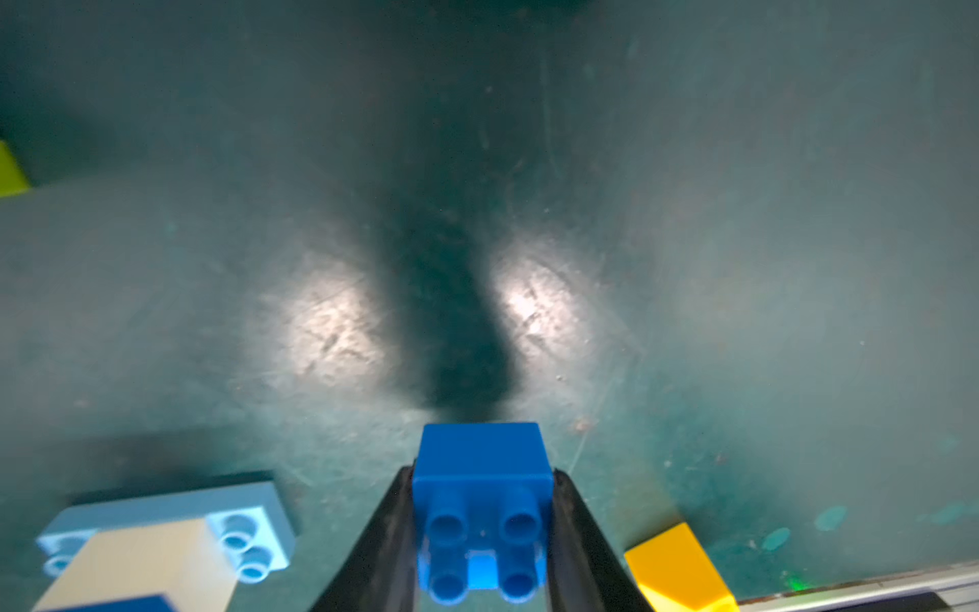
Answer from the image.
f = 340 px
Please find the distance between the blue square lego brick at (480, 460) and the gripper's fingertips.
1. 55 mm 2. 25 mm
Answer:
2. 25 mm
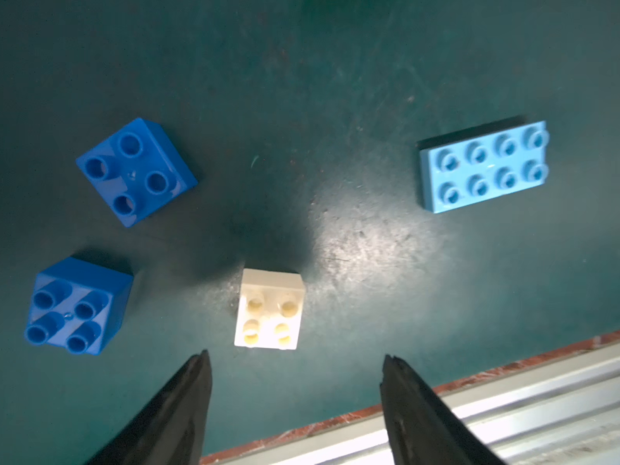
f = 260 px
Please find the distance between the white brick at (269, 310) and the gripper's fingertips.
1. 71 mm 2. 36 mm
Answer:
2. 36 mm
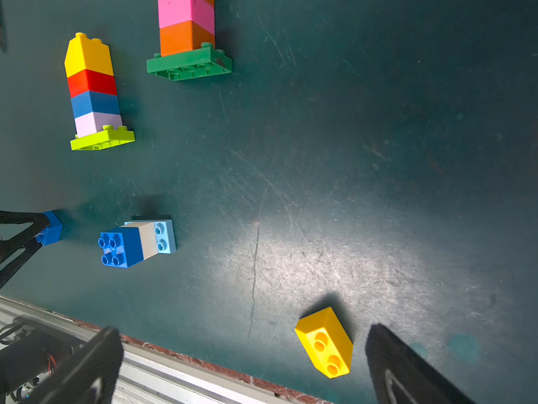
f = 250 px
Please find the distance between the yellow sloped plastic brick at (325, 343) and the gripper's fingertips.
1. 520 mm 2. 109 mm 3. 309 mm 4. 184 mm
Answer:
2. 109 mm
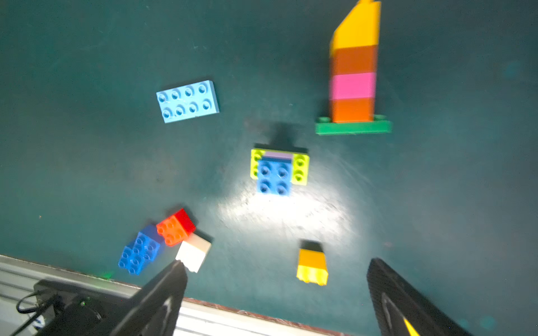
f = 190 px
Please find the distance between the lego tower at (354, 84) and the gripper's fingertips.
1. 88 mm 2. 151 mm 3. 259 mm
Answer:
2. 151 mm
